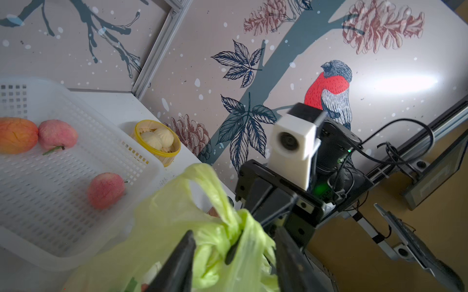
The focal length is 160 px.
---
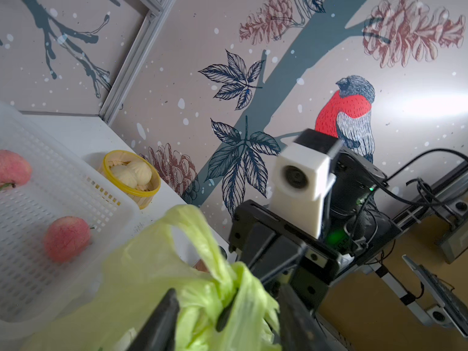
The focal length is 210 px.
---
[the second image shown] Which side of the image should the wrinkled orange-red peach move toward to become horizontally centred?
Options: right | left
right

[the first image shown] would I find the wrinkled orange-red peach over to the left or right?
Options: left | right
left

